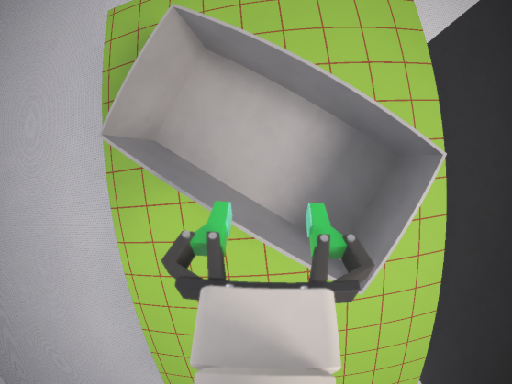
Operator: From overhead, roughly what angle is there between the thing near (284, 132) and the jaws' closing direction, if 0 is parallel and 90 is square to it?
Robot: 29°.
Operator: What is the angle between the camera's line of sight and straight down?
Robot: 10°.
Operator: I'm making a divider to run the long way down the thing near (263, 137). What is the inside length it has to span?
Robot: 313 mm.
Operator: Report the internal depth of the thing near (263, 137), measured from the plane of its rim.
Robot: 124 mm.
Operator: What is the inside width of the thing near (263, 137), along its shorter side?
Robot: 156 mm.
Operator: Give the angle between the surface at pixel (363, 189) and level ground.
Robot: 0°.
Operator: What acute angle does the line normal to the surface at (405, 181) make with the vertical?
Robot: 90°.
